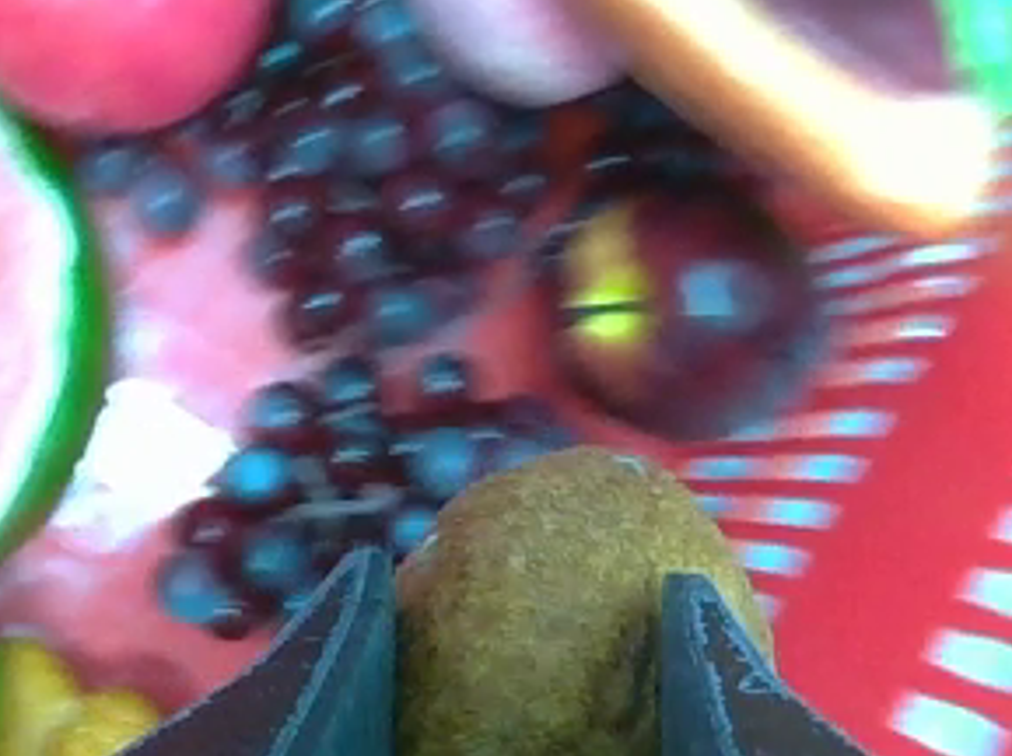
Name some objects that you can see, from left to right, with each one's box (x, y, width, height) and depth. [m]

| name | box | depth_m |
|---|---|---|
| dark grape bunch | [158, 354, 416, 286] | 0.381 |
| dark red plum | [539, 178, 287, 263] | 0.365 |
| dark grape bunch | [585, 84, 175, 112] | 0.415 |

